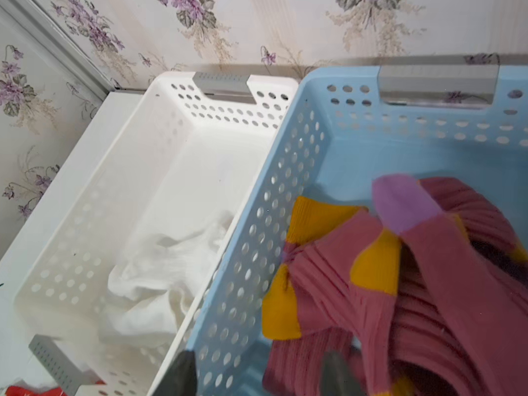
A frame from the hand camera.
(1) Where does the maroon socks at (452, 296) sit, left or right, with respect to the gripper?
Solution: right
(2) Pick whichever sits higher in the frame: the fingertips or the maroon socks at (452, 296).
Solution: the maroon socks at (452, 296)
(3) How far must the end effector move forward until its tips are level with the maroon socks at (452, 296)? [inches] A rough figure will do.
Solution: 3 in
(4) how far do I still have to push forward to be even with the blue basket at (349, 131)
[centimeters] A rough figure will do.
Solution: 26 cm
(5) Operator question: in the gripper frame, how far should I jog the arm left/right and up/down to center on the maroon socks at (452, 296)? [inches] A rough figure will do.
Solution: right by 4 in and down by 2 in
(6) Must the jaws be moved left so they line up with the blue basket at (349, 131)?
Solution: no
